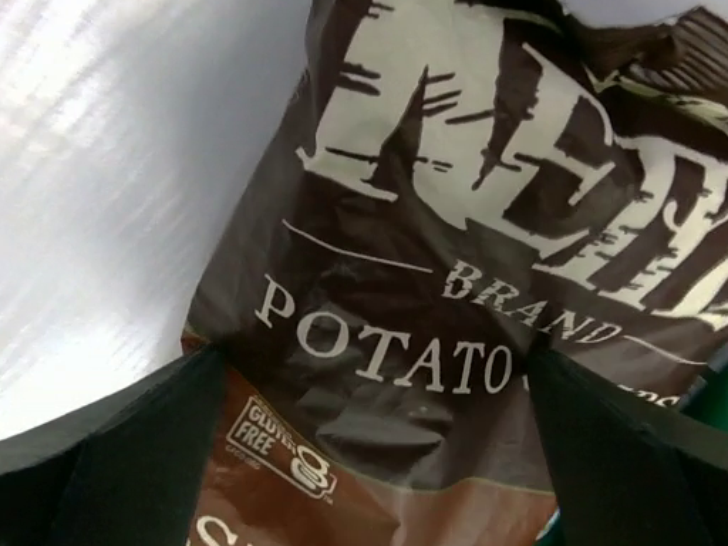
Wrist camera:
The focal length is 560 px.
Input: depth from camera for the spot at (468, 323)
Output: Approx. 11.9 cm
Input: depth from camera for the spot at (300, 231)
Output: Approx. 10.5 cm
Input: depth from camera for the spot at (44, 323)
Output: Approx. 16.6 cm
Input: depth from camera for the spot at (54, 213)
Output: Approx. 15.0 cm
